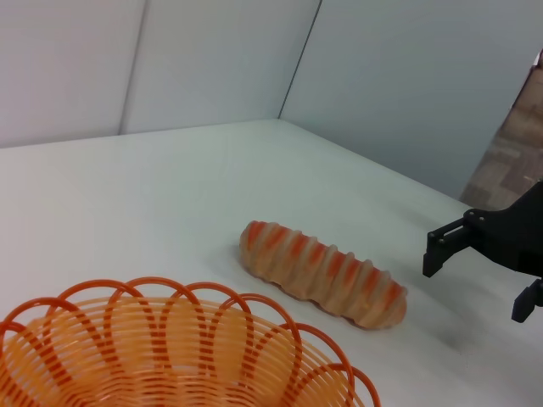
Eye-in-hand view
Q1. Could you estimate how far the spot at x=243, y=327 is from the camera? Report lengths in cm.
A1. About 30.3 cm

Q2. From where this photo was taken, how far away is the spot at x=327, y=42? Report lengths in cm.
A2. About 87.7 cm

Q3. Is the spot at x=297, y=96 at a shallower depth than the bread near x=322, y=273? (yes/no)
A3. No

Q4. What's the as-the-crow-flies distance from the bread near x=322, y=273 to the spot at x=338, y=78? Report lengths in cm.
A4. About 58.8 cm

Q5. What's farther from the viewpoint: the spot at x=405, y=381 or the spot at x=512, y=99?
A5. The spot at x=512, y=99

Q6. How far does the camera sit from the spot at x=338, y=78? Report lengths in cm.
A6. About 89.3 cm

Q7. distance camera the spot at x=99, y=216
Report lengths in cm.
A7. About 40.8 cm

